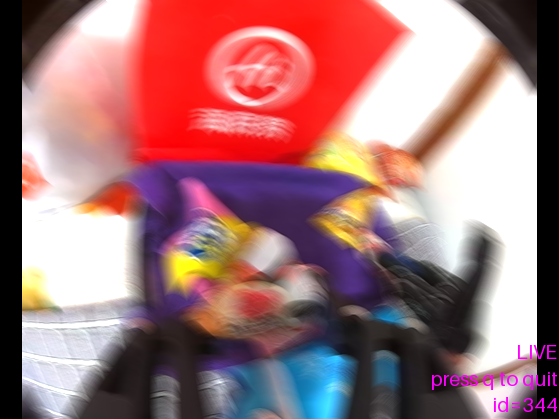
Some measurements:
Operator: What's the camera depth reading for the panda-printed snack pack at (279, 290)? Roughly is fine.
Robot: From the lens, the panda-printed snack pack at (279, 290) is about 8cm away.
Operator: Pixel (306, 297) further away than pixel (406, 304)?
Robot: no
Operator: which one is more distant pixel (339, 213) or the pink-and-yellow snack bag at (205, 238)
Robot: Comparing pixel (339, 213) with the pink-and-yellow snack bag at (205, 238), the object at greater depth is pixel (339, 213).
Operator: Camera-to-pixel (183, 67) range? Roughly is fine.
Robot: Relative to the camera, pixel (183, 67) sits at a depth of 11cm.
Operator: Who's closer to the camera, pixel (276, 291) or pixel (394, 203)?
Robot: Between pixel (394, 203) and pixel (276, 291), the nearer to the camera turns out to be pixel (276, 291).
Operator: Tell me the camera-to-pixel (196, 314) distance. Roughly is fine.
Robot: In camera coordinates, pixel (196, 314) has a depth of 7cm.
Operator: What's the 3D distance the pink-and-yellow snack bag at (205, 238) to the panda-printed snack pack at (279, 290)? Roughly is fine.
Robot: Between the pink-and-yellow snack bag at (205, 238) and the panda-printed snack pack at (279, 290), the distance is 8cm.
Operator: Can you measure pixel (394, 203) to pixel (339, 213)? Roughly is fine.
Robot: Pixel (394, 203) and pixel (339, 213) sit about 24cm from each other.
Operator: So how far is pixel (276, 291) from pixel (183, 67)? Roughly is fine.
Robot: Pixel (276, 291) and pixel (183, 67) are 18cm apart.
